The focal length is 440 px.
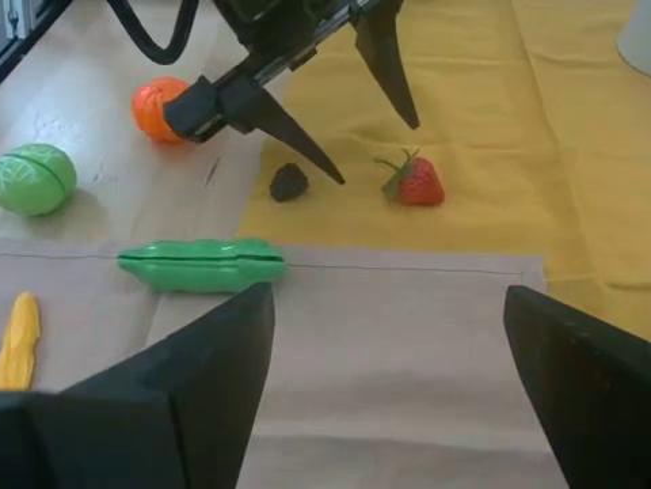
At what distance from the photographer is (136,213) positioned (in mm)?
312

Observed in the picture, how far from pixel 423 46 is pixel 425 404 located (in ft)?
1.087

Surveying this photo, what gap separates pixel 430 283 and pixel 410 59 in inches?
9.39

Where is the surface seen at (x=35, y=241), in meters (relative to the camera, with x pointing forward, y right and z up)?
(0.302, -0.194, 0.002)

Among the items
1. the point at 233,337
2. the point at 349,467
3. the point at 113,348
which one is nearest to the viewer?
the point at 233,337

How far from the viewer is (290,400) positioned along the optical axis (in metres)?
0.228

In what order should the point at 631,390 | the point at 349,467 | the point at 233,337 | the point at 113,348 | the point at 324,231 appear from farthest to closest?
the point at 324,231
the point at 113,348
the point at 349,467
the point at 233,337
the point at 631,390

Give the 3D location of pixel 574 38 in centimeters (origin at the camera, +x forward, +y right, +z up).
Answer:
(40.7, 23.7, 19.6)

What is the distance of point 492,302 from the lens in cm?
25.3

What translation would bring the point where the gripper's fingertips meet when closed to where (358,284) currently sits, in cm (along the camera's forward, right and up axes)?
(15.7, 0.5, -0.6)

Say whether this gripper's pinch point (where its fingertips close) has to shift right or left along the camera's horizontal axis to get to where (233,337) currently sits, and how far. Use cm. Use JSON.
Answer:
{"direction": "left", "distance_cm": 3.3}

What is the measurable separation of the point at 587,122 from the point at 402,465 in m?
0.294

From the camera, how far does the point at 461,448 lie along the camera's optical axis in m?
0.208

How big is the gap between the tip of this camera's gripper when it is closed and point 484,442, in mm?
141

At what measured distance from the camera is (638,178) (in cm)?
30.1

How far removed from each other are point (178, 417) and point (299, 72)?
38.0 cm

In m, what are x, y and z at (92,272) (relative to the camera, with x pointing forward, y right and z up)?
(0.284, -0.146, -0.018)

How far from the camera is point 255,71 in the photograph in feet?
0.864

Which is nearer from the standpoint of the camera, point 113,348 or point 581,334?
point 581,334

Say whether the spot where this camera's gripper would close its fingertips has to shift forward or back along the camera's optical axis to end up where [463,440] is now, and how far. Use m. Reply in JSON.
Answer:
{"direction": "forward", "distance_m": 0.101}

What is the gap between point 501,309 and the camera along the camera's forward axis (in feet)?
0.819

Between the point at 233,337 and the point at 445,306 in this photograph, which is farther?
the point at 445,306

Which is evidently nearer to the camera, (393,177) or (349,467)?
(349,467)

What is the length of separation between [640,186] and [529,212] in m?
0.085

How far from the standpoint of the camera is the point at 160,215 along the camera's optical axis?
0.310 m

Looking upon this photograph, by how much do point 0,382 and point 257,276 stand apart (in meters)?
0.143

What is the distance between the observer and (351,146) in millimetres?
338
